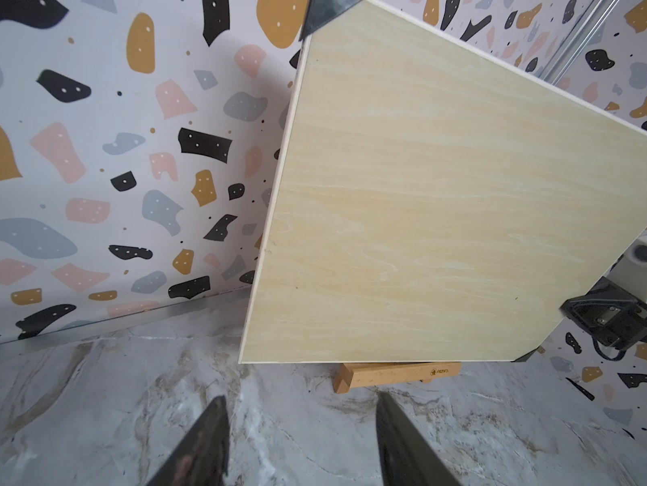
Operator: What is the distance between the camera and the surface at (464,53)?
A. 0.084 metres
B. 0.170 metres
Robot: B.
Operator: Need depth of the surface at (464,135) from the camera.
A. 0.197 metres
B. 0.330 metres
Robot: A.
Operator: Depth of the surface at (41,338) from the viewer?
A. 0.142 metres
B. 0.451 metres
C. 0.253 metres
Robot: C.
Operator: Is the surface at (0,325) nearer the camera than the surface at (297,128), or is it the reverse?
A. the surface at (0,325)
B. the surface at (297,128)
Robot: B.
